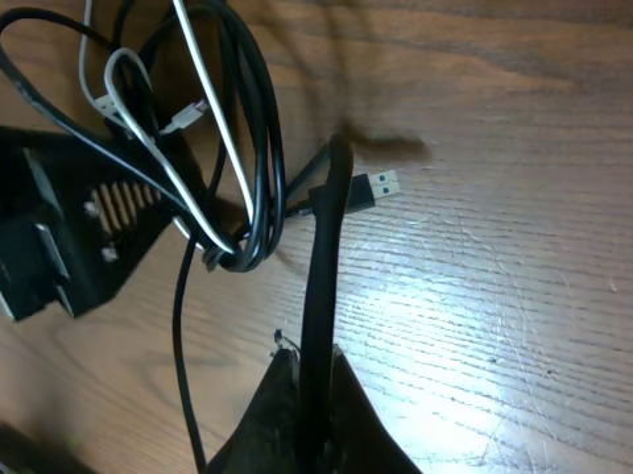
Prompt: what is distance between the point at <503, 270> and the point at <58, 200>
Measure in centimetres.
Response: 20

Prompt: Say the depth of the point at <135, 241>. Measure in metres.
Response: 0.19

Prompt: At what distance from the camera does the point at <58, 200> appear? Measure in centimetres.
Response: 17

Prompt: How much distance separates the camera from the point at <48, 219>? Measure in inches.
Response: 7

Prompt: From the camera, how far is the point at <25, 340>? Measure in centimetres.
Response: 41

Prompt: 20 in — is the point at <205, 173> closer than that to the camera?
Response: yep

